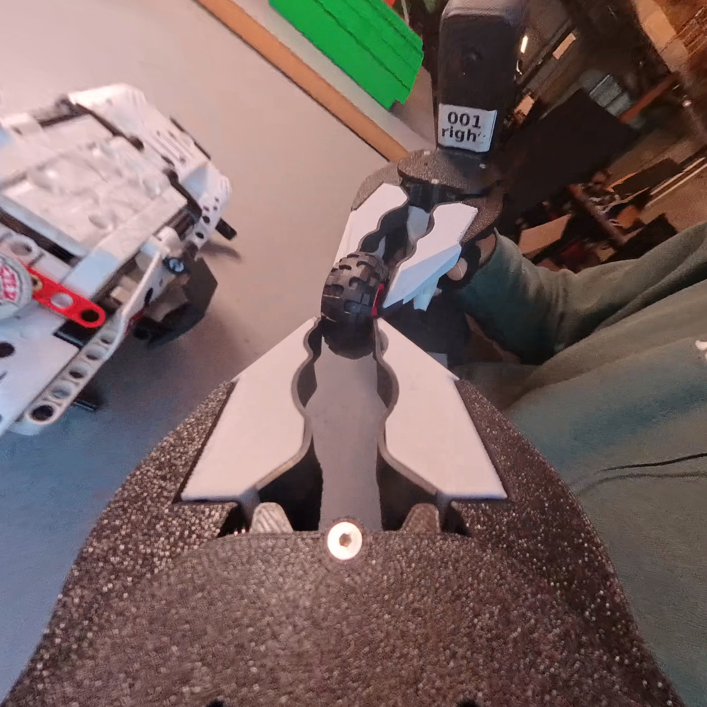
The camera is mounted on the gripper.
In this photo, of the spot at (539, 428) and the spot at (628, 299), the one closer to the camera is the spot at (539, 428).
In this photo, of the spot at (364, 211) and the spot at (693, 107), the more distant one is the spot at (693, 107).
Between the spot at (316, 113) and the spot at (425, 435), the lens is nearest to the spot at (425, 435).
The real-world distance between the spot at (693, 107) and the spot at (425, 435) is approximately seven hundred thirty centimetres.
The camera is separated from the spot at (205, 266) by thirteen centimetres.
The real-world distance between the spot at (205, 266) and the spot at (539, 428) is approximately twenty-five centimetres.
The distance of the spot at (364, 211) from the spot at (316, 113) is about forty-two centimetres.
